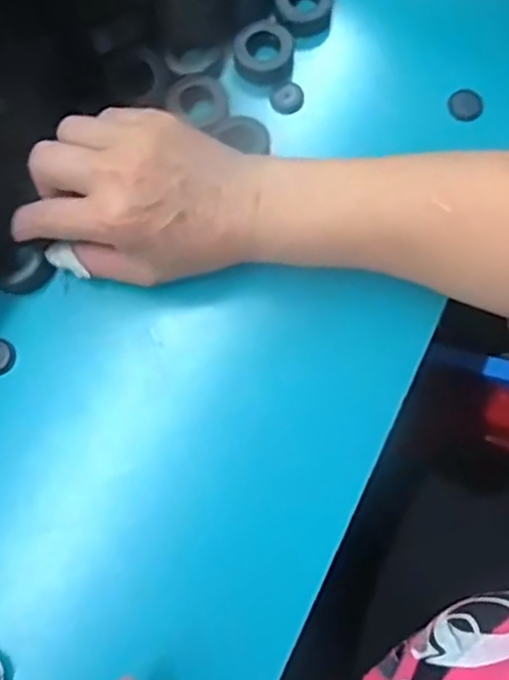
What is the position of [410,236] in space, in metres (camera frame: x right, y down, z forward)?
(0.075, -0.050, 0.332)

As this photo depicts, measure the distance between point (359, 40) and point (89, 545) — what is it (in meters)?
0.456

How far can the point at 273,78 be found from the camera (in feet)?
1.372

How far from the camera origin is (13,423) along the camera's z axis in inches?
14.82

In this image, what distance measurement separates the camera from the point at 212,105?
411 mm

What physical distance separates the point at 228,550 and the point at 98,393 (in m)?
0.114

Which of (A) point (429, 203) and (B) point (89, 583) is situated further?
(B) point (89, 583)

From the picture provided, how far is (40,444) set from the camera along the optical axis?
0.378 m

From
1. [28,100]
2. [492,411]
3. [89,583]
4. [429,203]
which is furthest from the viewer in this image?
[492,411]

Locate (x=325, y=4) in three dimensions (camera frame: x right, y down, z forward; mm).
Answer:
(45, -211, 428)

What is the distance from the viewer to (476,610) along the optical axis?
0.944 feet

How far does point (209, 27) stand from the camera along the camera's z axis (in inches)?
16.34

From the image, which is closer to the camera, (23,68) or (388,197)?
(388,197)

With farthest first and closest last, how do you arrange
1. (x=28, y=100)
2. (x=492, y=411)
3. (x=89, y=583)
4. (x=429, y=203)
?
(x=492, y=411) → (x=28, y=100) → (x=89, y=583) → (x=429, y=203)

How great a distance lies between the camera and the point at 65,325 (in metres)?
0.389

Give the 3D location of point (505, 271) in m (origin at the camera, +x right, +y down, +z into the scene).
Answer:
(0.116, -0.032, 0.319)

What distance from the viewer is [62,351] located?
0.388 metres

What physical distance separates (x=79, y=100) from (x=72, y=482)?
0.222 meters

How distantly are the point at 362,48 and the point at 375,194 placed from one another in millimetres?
309

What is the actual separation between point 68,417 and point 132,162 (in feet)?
0.480

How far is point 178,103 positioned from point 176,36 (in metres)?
0.045

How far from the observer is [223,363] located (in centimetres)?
40.0
